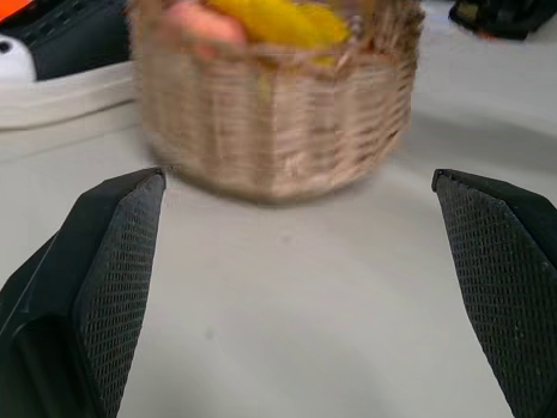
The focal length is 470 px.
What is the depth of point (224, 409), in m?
0.187
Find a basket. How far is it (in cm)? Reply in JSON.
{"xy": [261, 122], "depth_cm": 25.5}
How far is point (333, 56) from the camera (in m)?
0.240
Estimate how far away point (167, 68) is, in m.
0.267
